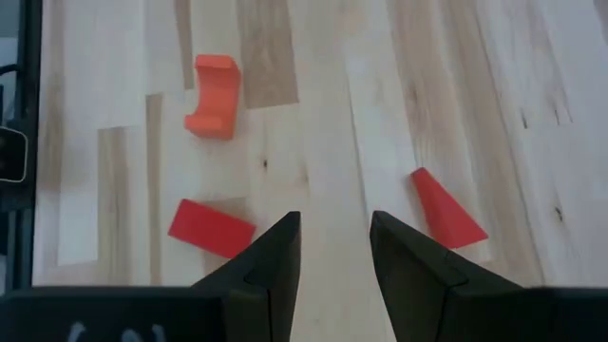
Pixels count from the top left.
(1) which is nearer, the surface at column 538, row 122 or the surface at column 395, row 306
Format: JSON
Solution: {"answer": "surface at column 395, row 306"}
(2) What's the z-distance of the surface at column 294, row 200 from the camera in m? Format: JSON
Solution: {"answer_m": 0.243}
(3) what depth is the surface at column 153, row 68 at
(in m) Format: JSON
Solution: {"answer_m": 0.270}
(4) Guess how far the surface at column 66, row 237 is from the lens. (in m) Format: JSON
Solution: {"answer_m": 0.248}
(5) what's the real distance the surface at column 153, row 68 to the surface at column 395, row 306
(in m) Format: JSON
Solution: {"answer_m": 0.279}
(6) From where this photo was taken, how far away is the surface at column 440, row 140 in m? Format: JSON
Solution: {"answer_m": 0.246}
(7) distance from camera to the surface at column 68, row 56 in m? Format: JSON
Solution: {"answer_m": 0.277}
